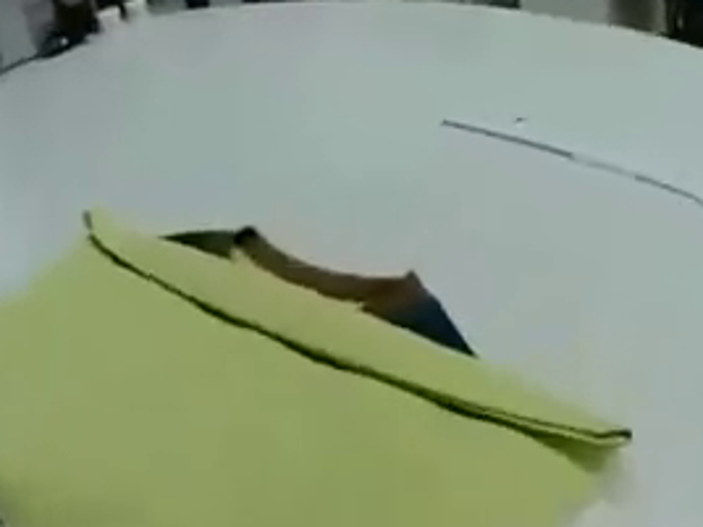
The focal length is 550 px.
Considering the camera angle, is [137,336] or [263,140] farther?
[263,140]

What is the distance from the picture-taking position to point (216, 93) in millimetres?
665

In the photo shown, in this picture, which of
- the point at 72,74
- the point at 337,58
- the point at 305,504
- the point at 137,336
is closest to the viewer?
the point at 305,504

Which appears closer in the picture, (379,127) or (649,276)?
(649,276)

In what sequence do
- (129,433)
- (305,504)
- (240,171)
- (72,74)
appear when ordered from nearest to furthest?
(305,504)
(129,433)
(240,171)
(72,74)

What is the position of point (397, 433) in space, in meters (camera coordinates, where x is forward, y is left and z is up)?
(0.216, -0.019, -0.068)

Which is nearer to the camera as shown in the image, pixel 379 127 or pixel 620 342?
pixel 620 342

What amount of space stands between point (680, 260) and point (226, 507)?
0.288m

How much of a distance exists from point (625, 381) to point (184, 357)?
21.5 centimetres

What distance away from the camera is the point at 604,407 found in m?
0.218

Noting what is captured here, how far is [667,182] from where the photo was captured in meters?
0.379

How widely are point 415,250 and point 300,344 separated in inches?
3.99

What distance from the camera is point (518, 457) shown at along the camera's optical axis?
0.645ft

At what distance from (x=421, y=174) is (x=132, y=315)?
0.227m

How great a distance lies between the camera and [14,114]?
87.4 centimetres

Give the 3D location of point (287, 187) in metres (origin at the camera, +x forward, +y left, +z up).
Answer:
(0.413, 0.047, 0.058)

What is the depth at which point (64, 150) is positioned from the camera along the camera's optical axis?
0.598 m

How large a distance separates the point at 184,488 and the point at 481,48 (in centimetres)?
68.2

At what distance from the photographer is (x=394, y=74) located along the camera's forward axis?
2.059ft

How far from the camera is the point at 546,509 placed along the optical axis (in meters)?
0.178

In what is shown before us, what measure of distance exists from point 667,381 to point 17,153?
0.754 meters

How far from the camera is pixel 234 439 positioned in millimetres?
224

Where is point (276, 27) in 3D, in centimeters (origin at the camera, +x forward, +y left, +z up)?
(99.1, 13.2, 45.7)
